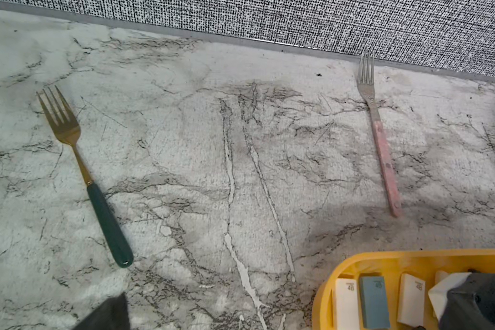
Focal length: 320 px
If my eyes are on the pink-handled fork at (367, 65) and I'm where the camera is, should I glance left or right to spot the green-handled fork at (62, 120)? left
If I pad the canvas so the green-handled fork at (62, 120) ends up centred, which side needs the extra padding, left or right? left
Rotating the image by a full turn, which half holds the pink-handled fork at (367, 65), left or right? right
